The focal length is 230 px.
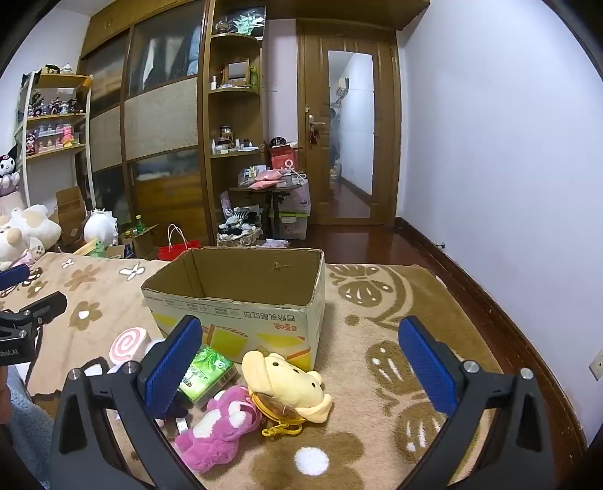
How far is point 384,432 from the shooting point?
0.18m

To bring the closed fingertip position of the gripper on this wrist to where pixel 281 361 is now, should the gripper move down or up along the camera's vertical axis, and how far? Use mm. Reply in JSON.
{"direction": "down", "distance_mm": 82}

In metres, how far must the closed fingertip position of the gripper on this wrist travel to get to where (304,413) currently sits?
0.14

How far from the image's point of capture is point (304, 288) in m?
0.38

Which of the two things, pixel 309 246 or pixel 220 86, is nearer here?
pixel 220 86

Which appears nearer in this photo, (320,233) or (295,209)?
(295,209)

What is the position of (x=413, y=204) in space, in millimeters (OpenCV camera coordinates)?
(977, -401, 1822)

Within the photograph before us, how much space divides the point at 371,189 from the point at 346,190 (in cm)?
22.9

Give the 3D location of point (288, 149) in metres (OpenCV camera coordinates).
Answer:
(-0.092, -0.781, 1.690)

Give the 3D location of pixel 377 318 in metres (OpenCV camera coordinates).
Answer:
(0.128, 0.114, 0.363)

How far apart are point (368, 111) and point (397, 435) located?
2162mm

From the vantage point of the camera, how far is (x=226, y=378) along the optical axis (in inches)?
9.75

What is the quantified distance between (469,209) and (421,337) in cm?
138.3

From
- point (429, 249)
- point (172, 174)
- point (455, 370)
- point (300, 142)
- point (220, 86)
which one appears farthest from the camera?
point (300, 142)

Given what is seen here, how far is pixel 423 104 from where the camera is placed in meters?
1.38

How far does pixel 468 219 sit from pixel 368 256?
750mm

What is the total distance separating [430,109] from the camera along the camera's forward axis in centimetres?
129.3

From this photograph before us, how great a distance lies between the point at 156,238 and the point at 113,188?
0.70m

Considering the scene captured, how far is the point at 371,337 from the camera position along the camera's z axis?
0.32 meters

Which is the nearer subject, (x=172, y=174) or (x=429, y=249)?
(x=172, y=174)

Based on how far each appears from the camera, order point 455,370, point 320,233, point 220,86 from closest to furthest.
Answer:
point 455,370 < point 220,86 < point 320,233

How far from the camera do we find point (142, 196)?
1449 millimetres

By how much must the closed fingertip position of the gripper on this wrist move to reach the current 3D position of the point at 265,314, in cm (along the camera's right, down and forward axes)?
(-3.7, 3.0, 10.4)

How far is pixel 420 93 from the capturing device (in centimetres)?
136.0

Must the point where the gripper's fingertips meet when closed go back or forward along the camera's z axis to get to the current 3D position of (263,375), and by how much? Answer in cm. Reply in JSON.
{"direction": "forward", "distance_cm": 7.5}

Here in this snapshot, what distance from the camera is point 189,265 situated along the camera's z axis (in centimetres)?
38.7

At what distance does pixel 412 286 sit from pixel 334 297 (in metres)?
0.19
